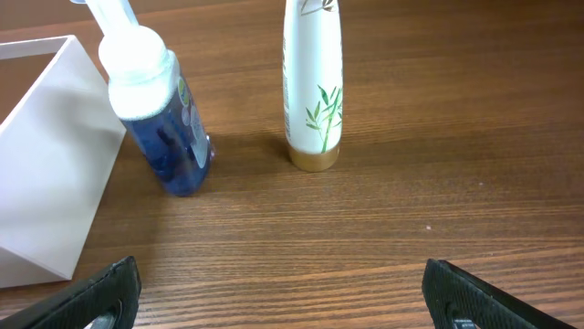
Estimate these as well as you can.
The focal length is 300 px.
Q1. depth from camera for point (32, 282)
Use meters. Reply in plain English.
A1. Relative to the camera, point (32, 282) sits at a depth of 0.216 m.

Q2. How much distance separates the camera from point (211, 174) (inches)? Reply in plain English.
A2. From the lens, point (211, 174) is about 11.0 in away.

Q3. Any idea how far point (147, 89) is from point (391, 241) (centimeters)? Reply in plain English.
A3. Straight-line distance, point (147, 89) to point (391, 241): 20.3 cm.

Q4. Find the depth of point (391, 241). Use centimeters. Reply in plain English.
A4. From where the picture was taken, point (391, 241) is about 22.2 cm away.

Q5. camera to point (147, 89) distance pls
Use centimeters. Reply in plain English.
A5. The distance between the lens and point (147, 89) is 19.3 cm.

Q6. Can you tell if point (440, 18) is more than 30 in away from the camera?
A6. no

